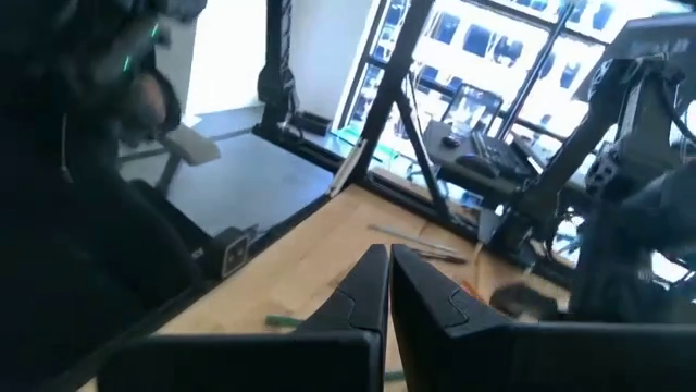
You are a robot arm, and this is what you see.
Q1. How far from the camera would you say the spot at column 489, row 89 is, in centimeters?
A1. 321.8

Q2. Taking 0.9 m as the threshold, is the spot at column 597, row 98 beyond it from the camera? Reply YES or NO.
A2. NO

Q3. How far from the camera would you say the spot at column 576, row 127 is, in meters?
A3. 0.579

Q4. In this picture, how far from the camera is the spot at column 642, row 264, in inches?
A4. 11.8

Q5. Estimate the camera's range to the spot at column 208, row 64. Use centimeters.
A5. 260.0

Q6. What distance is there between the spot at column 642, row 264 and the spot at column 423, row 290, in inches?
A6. 12.9

